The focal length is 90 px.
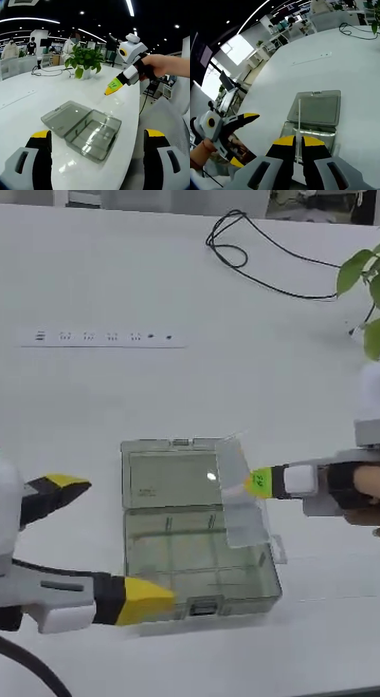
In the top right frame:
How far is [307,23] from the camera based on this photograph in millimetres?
1839

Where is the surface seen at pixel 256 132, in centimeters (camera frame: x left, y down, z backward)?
(15.4, 18.9, -40.1)

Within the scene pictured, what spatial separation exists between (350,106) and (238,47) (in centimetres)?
568.0

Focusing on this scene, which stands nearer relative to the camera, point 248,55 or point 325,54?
point 325,54

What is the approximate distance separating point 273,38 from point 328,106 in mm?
3723

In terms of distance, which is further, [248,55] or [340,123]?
[248,55]

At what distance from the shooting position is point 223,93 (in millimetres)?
2404

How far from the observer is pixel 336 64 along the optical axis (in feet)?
1.083

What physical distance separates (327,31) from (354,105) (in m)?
0.864

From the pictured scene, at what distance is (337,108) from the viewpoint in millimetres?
207

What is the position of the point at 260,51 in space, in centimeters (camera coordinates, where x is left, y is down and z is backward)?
(114.0, -192.6, -347.9)

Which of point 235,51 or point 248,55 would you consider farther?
point 248,55

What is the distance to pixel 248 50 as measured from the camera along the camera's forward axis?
4.504 metres

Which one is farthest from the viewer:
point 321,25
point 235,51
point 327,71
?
point 235,51

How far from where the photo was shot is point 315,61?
436mm

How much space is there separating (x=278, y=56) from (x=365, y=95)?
870 millimetres

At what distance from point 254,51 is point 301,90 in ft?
18.141

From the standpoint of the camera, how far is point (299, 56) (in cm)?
58.8

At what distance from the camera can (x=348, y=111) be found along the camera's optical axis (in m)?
0.202

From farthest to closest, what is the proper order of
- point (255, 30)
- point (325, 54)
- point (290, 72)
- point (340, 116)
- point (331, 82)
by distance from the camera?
point (255, 30) → point (290, 72) → point (325, 54) → point (331, 82) → point (340, 116)

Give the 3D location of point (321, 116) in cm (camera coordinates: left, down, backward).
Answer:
(-10.1, 6.0, -22.7)

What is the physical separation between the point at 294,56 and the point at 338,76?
1.421 feet

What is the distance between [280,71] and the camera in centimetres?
60.6
